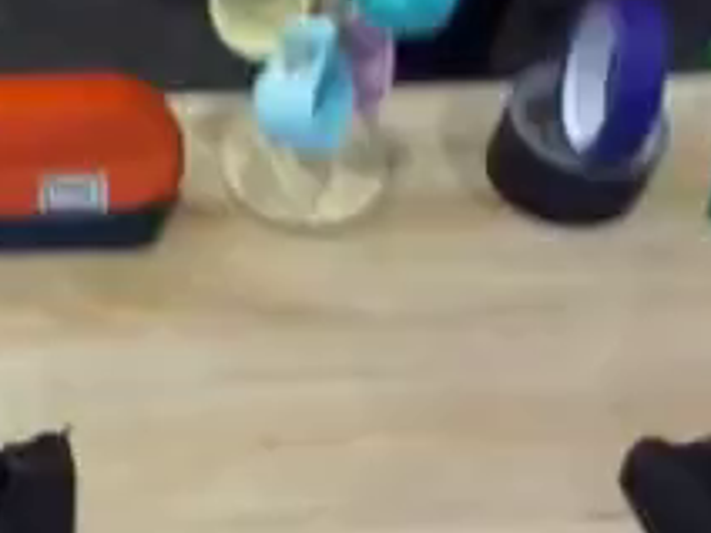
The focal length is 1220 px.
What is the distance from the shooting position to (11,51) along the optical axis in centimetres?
202.5

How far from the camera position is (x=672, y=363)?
0.733m

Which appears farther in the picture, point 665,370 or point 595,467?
point 665,370

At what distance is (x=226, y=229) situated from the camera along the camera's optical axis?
73.4 cm

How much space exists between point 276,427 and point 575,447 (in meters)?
0.158

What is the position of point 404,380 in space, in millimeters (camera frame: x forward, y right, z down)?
(691, 25, 63)

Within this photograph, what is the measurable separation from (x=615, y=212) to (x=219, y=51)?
4.622 ft

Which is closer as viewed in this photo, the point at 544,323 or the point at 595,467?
the point at 595,467

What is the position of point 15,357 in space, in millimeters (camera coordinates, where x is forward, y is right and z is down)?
(650, -185, 48)

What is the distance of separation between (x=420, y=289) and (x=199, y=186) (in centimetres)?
14.6

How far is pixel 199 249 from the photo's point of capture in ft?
2.367

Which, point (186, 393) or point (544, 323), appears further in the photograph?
point (544, 323)

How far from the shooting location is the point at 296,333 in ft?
2.286

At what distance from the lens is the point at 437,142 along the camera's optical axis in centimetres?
81.0

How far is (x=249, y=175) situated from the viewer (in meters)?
0.753

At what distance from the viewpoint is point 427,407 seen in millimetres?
683

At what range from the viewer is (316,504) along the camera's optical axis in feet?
2.076

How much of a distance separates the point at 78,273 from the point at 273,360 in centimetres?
12.4

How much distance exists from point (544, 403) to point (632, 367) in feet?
0.191

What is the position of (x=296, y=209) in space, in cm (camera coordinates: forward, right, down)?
(74.4, -3.6, -3.4)

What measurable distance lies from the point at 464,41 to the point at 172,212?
128.1 cm
